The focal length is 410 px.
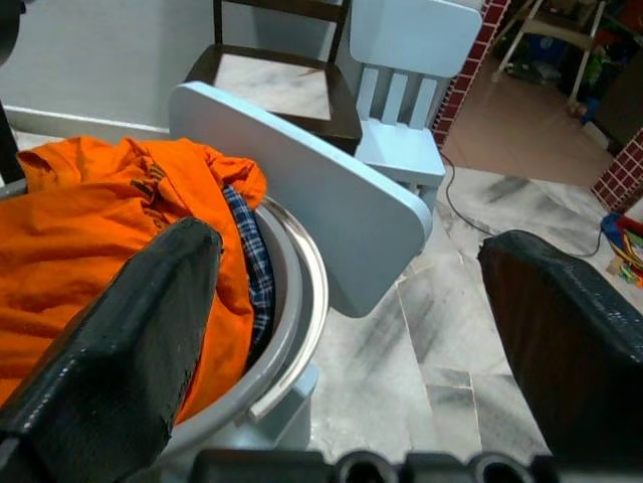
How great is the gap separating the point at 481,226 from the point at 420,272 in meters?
0.373

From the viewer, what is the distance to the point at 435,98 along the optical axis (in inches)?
49.56

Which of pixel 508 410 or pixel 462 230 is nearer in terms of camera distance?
pixel 508 410

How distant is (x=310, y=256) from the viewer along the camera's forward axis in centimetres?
43.7

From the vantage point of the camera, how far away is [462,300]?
1.189 metres

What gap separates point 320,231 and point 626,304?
42.7cm

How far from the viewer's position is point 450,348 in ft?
3.495

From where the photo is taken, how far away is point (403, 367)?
99.7cm

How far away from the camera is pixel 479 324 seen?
113.9cm

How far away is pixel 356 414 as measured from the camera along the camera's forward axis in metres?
0.895

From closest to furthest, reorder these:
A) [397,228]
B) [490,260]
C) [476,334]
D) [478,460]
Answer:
[478,460], [490,260], [397,228], [476,334]

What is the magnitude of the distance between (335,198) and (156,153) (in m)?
0.200

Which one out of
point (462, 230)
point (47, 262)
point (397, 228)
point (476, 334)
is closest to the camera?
point (47, 262)

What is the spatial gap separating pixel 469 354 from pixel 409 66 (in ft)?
2.685

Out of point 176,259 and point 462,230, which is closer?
point 176,259

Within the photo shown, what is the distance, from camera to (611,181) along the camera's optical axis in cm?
167.4

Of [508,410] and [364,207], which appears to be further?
[508,410]

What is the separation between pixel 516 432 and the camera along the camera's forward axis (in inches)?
36.84

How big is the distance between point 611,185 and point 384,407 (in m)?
1.427

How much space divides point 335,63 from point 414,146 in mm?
325

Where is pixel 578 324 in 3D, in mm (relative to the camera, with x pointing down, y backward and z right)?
(15, -66, 42)

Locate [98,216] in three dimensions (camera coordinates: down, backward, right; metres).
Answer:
(-0.016, -0.369, -0.201)

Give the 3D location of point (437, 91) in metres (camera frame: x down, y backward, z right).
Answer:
(-0.438, -1.238, 0.357)
